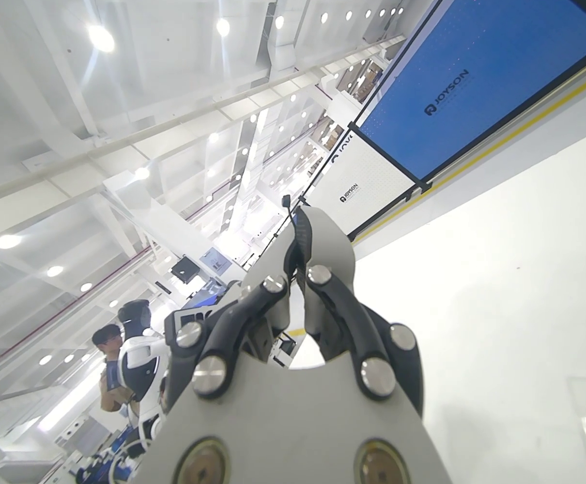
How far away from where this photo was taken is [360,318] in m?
0.085

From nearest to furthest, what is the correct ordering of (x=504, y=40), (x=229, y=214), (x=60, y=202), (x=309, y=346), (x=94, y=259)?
1. (x=309, y=346)
2. (x=504, y=40)
3. (x=60, y=202)
4. (x=94, y=259)
5. (x=229, y=214)

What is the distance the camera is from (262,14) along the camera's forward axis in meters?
4.625

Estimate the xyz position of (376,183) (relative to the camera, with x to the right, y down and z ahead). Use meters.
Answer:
(1.061, -0.738, 2.646)

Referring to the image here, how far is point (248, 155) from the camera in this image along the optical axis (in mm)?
7052

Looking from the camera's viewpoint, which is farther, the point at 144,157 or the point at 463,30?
the point at 144,157

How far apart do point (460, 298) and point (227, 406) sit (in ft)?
1.195

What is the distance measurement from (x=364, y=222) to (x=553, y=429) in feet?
10.177

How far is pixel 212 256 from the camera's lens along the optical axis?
5.211m

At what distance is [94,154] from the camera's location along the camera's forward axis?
428.5cm

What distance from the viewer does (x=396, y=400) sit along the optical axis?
0.219 feet

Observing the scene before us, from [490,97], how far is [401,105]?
2.210 ft

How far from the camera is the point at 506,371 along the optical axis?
0.217 m

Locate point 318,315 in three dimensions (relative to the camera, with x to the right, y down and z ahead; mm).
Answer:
(13, 33, 102)

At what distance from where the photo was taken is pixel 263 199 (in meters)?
8.283

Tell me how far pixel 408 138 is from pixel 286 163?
6.678m

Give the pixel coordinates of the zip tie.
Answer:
(289, 214)

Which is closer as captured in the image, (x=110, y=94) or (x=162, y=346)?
(x=162, y=346)
